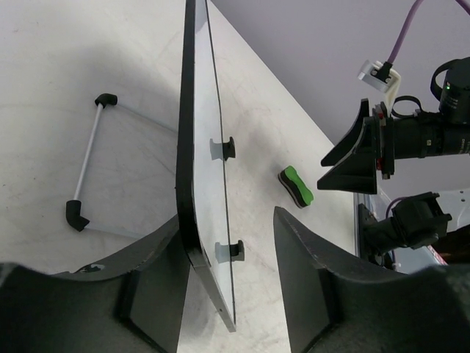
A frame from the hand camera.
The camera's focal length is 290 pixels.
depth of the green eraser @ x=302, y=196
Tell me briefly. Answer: 48.0cm from the camera.
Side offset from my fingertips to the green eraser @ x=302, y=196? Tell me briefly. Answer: Maybe 11.2cm to the right.
